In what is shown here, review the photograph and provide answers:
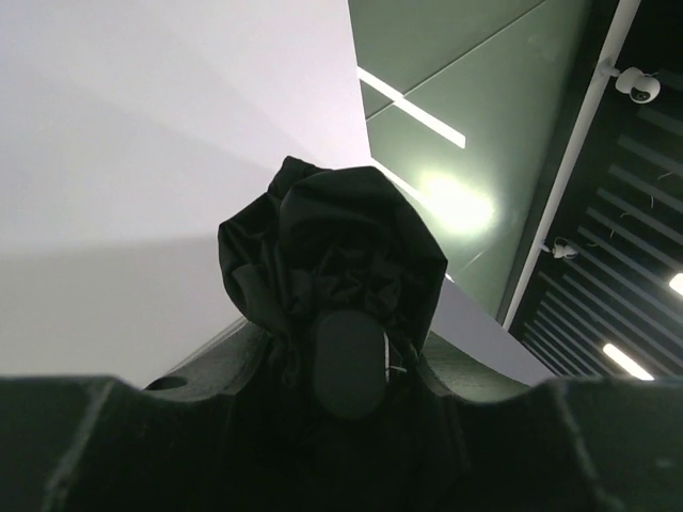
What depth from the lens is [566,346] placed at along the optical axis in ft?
9.995

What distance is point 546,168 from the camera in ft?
6.171

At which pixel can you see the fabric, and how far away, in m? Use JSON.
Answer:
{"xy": [331, 245], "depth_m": 0.094}

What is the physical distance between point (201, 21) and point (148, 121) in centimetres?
14.9

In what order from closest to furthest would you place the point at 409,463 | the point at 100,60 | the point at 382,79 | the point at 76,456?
the point at 76,456 < the point at 409,463 < the point at 100,60 < the point at 382,79

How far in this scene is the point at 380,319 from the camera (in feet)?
0.295

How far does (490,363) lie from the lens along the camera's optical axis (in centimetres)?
86.5

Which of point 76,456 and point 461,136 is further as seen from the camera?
point 461,136

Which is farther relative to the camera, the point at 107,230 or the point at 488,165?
the point at 488,165

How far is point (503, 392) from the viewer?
0.238 feet

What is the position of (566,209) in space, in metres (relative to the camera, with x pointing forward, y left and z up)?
(2.159, -1.166, 0.232)

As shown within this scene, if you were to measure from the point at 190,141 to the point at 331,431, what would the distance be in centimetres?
62.6

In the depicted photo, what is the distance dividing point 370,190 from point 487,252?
2.230 meters

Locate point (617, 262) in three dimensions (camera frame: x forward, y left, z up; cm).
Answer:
(210.9, -140.8, -4.9)

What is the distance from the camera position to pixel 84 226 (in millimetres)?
607

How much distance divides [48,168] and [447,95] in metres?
1.010

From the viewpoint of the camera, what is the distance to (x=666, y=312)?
204.0 centimetres

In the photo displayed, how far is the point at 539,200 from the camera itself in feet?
6.788
